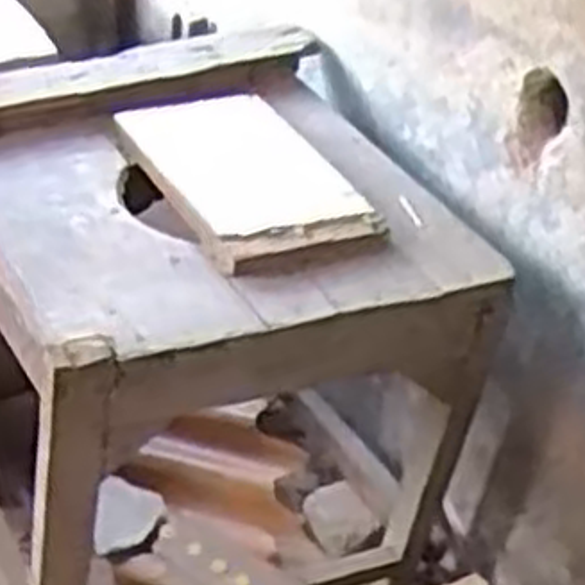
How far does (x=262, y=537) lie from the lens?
1.364 meters

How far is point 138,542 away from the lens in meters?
1.338

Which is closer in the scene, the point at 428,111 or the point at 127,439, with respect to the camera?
the point at 127,439

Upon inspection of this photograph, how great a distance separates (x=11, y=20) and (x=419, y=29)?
42.5 cm

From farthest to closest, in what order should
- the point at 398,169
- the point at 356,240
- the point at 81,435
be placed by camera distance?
the point at 398,169, the point at 356,240, the point at 81,435

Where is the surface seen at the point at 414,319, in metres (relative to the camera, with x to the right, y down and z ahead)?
(0.100, 0.023, 1.055)

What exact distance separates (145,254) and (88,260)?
49mm

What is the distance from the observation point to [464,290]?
1078 millimetres

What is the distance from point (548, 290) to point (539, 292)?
0.012 m

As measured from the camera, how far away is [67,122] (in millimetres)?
1197

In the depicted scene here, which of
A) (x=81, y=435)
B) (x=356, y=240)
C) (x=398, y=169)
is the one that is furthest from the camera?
(x=398, y=169)

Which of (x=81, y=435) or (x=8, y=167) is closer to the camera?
(x=81, y=435)

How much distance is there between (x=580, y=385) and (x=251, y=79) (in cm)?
45.7

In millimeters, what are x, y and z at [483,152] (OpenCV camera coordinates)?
(177, -130, 1193)

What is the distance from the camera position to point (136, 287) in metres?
1.026

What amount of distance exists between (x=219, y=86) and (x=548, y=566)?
1.903 ft

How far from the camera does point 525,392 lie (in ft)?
3.955

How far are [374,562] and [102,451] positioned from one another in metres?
0.446

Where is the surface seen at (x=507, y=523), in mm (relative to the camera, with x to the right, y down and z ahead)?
(216, 233, 1283)

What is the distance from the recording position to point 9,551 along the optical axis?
1363 millimetres

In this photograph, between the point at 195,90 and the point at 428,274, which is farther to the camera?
the point at 195,90

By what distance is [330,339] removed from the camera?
1.036 m

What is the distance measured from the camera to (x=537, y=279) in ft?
3.785
